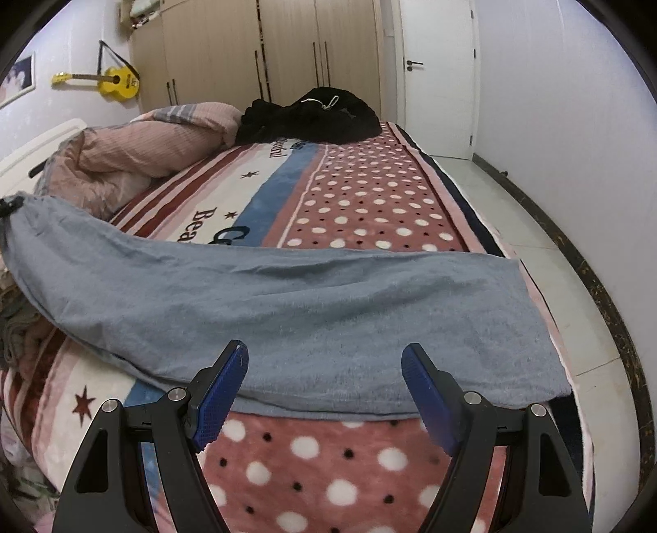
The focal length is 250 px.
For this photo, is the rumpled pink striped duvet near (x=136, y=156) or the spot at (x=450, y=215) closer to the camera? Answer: That would be the spot at (x=450, y=215).
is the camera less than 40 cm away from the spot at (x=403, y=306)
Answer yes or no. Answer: Yes.
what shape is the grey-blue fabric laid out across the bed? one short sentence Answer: It's a long, roughly rectangular strip.
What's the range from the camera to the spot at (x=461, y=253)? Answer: Looks like 26.1 cm.
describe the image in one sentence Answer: A wide-angle view of a bedroom with a gripper's two dark jaws in front of a bed with a striped and polka-dot sheet, a long piece of grey-blue fabric laid across it, a pink duvet and a black garment at the far end, and wardrobes and a white door behind.
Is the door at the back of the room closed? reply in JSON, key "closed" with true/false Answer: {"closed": true}
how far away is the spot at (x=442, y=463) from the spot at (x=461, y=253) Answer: 22.2 cm
